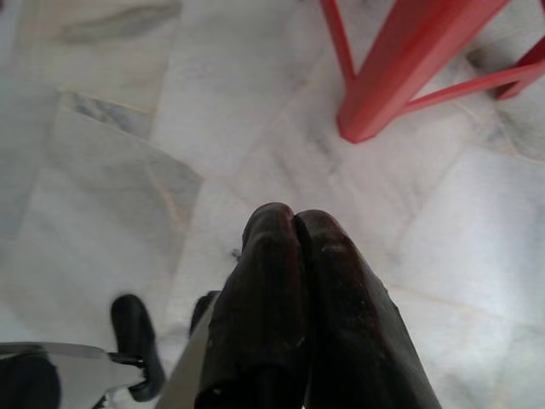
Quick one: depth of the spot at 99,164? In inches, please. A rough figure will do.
27

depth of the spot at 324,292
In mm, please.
61

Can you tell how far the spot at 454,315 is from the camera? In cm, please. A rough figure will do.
62

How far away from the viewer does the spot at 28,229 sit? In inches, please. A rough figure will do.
27

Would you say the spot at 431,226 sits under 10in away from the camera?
nope

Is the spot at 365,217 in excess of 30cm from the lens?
yep

